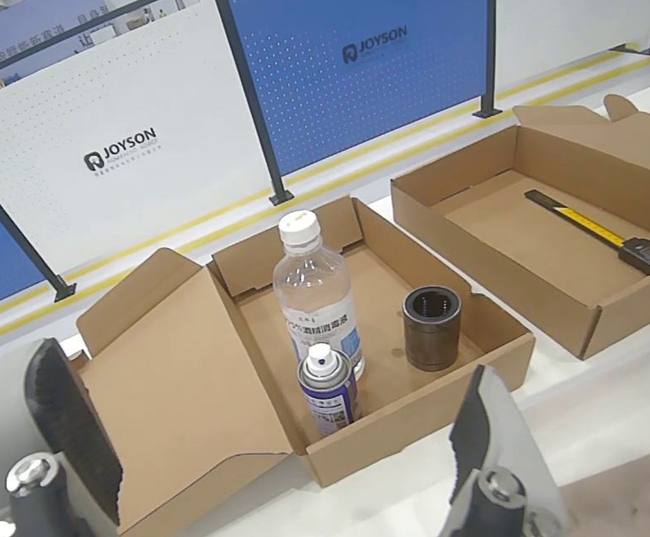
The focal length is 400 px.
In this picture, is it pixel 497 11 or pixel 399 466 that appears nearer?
pixel 399 466

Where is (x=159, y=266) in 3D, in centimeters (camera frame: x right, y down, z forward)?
(-21.2, -0.5, 50.2)

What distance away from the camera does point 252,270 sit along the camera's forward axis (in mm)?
543

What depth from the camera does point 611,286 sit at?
451 mm

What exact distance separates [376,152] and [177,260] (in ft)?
7.70

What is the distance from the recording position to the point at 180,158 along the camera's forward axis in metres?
2.29

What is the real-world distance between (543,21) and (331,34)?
52.41 inches

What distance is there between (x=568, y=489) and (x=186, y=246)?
227.5cm

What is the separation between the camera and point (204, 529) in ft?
1.01

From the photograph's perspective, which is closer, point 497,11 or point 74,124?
point 74,124

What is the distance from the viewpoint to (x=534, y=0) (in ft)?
8.62

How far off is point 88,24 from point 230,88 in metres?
0.77

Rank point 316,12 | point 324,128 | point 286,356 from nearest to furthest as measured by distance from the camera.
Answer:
1. point 286,356
2. point 316,12
3. point 324,128

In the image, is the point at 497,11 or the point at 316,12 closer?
the point at 316,12

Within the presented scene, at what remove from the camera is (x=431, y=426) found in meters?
0.34

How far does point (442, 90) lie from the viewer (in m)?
2.72

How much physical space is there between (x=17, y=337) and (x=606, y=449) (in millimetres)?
2567

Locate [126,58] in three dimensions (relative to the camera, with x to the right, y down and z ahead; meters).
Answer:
(-0.962, -1.028, 1.996)

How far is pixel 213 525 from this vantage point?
1.011 feet

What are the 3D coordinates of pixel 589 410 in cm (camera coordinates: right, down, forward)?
(22.4, 11.8, 34.6)

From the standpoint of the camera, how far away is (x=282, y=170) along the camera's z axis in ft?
8.44

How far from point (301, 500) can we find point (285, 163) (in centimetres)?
240.2

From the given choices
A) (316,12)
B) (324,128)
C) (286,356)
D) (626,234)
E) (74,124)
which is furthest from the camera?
(324,128)
